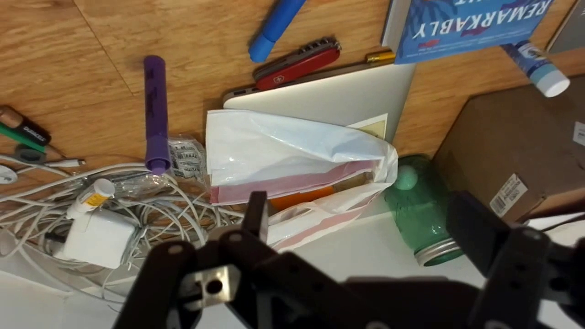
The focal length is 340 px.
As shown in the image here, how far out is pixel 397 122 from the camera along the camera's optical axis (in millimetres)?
446

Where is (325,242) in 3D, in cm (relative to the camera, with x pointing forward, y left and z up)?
(57.4, -5.3, -12.9)

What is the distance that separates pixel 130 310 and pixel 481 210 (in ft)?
0.421

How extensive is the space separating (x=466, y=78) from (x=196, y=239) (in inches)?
17.15

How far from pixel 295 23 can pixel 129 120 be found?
20.5 cm

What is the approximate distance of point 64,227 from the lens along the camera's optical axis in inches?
18.13

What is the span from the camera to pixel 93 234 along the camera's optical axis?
1.423 feet

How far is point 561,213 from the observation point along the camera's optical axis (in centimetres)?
41.0

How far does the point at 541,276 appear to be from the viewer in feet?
0.290

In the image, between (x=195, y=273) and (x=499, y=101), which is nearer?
(x=195, y=273)

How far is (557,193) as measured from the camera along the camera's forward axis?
372 millimetres

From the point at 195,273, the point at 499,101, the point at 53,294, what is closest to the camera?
the point at 195,273

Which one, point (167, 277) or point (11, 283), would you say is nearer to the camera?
point (167, 277)

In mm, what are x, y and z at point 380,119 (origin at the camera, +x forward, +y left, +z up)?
(430, -110, 61)

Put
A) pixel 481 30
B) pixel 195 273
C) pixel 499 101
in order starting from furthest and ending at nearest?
pixel 499 101
pixel 481 30
pixel 195 273

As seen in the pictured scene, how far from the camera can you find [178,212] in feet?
1.510

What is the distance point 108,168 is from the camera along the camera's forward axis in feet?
1.306

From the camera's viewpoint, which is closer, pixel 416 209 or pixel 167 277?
pixel 167 277

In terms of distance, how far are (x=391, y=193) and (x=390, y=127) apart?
154 mm

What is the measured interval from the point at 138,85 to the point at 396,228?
0.449m

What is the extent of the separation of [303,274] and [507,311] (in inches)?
1.86

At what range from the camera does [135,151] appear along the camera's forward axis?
1.303ft

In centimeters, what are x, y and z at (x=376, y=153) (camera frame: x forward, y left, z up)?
(41.4, -10.1, 1.6)
